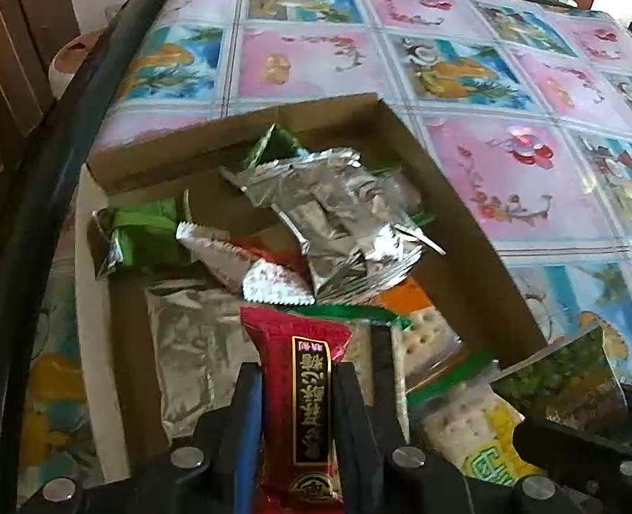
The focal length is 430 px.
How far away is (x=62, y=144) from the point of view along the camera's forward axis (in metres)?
0.283

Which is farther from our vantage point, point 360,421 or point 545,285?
point 545,285

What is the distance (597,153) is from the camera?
0.329 metres

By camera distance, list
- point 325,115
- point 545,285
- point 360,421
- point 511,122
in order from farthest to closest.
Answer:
point 511,122
point 325,115
point 545,285
point 360,421

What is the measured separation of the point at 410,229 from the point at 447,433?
9.8 cm

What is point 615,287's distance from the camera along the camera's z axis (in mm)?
250

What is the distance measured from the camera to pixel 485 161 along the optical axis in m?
0.304

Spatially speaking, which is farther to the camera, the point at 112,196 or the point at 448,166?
the point at 448,166

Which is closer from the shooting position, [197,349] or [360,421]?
[360,421]

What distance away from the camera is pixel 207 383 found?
0.174 meters

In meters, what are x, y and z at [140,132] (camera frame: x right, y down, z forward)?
(-0.133, -0.096, 0.295)

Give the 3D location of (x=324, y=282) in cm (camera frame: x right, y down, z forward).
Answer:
(0.4, 1.2, 19.7)

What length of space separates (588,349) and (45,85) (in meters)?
1.571

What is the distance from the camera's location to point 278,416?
0.109m

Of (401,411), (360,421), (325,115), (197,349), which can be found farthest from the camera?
(325,115)

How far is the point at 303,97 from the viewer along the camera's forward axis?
0.332 meters

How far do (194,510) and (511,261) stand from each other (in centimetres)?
24.6

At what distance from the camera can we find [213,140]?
258 mm

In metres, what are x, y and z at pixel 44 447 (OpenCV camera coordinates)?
(-0.140, 0.099, 0.171)

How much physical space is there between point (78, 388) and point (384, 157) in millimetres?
241

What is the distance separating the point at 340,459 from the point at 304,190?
0.495 feet

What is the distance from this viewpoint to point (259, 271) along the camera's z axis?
0.184 metres

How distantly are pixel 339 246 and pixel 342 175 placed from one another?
0.150 feet
